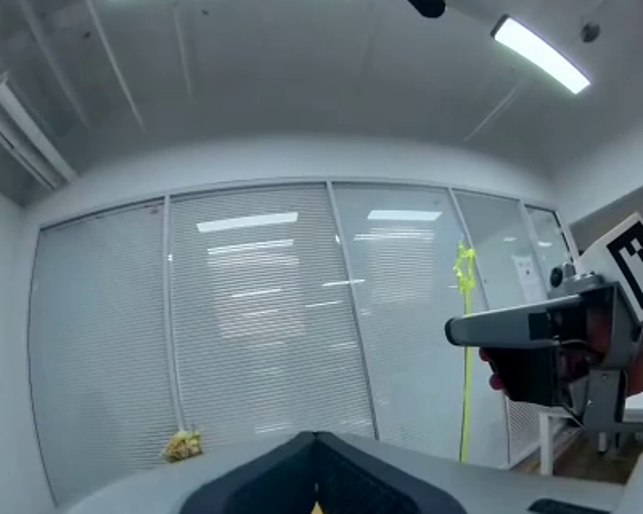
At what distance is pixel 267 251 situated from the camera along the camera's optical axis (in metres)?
1.402

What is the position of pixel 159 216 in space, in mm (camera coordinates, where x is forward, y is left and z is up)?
(1365, 989, 294)

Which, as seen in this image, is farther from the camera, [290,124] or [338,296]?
[290,124]

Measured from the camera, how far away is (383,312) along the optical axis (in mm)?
1390

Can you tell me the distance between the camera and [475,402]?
4.165ft

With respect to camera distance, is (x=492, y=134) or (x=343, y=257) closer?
(x=343, y=257)

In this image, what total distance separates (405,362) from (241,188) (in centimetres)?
147.4

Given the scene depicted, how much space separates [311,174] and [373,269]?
77.2 centimetres

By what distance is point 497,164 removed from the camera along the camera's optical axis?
2.299m

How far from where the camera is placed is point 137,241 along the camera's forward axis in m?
1.274

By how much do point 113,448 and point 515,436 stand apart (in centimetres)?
269.4

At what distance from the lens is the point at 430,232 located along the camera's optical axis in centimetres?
170.0

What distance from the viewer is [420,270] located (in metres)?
1.558

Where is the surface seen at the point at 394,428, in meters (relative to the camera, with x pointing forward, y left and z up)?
(1.130, -0.436, -0.958)

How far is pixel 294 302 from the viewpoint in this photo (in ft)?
4.314

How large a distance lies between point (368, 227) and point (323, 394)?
1069mm

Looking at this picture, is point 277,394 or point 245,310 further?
point 245,310
